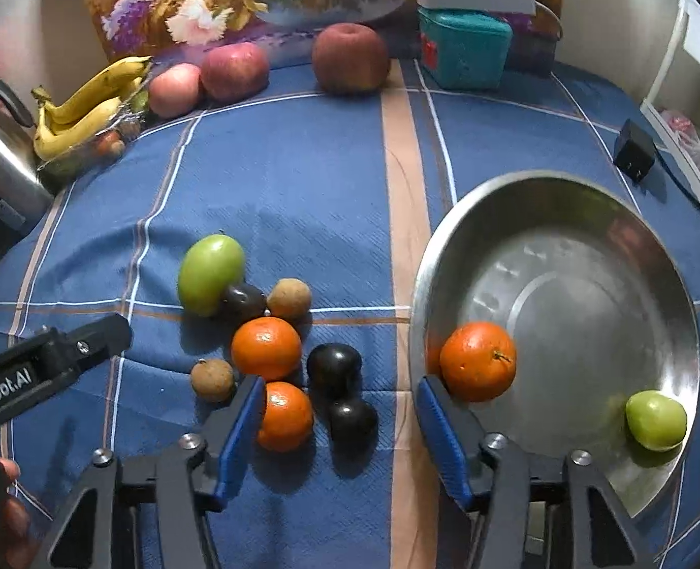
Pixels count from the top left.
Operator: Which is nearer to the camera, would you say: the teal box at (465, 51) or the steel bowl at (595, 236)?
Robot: The steel bowl
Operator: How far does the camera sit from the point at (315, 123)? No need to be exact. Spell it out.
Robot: Two hundred forty-nine millimetres
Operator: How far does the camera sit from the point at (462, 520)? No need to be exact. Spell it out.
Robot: One hundred twenty-six millimetres
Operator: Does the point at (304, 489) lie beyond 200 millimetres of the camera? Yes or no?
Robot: No
